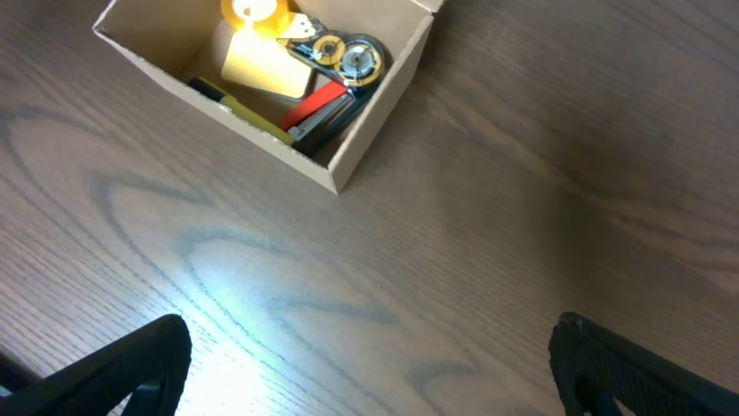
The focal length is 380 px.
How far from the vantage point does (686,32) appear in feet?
1.214

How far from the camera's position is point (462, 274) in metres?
0.335

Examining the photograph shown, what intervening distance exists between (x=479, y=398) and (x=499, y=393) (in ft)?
0.058

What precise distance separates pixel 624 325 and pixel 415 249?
200 millimetres

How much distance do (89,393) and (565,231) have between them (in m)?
0.362

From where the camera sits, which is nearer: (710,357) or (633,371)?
(633,371)

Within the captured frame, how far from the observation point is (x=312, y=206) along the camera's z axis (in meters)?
0.338

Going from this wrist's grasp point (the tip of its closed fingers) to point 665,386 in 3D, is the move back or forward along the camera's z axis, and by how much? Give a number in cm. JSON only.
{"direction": "back", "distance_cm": 3.3}

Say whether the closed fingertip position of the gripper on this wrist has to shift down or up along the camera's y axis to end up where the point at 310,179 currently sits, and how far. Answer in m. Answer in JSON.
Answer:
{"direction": "up", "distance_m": 0.059}

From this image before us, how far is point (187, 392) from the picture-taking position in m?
0.317

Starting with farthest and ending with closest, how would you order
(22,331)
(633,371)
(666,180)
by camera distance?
(666,180), (22,331), (633,371)

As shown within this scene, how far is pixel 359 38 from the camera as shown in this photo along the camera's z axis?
1.054 ft

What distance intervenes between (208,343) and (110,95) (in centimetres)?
24.5

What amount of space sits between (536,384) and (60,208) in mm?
449

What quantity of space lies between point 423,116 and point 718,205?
29.1cm

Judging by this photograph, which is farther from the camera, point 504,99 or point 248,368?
point 504,99

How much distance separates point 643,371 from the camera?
6.6cm

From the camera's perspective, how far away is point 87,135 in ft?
1.114

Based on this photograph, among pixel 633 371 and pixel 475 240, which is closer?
pixel 633 371

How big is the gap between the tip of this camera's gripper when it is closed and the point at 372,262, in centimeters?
24.0

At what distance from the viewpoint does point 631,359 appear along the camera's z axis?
0.228 feet

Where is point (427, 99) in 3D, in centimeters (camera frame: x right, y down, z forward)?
(5.8, -10.0, 35.4)

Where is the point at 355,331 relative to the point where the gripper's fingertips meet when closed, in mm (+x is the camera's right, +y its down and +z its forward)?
(-9, 74, 232)

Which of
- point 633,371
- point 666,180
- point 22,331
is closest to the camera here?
point 633,371

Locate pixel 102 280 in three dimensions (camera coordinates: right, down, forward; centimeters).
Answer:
(-23.1, 6.5, 32.5)

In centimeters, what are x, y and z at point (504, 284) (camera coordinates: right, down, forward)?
(12.4, 7.0, 33.5)

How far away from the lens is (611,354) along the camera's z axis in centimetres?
7.3
